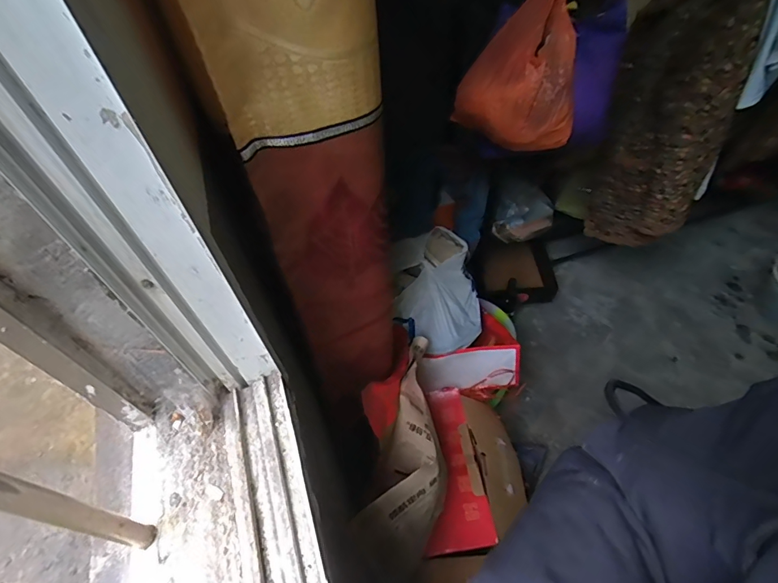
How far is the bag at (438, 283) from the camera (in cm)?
110.2
